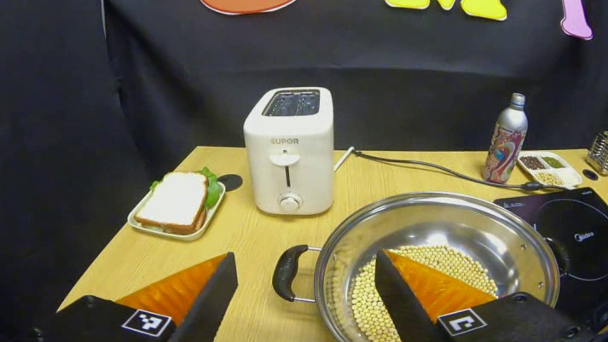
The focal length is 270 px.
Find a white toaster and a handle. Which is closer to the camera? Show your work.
White toaster: at (289, 120), depth: about 34.6 cm
Handle: at (285, 272), depth: about 22.1 cm
Compare the depths: 22.1 < 34.6
Answer: handle
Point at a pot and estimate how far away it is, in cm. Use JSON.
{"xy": [418, 218], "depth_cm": 31.4}
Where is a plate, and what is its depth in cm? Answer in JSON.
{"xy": [194, 235], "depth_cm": 32.4}
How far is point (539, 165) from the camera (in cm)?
43.5
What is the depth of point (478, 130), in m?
0.662
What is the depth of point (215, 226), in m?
0.360
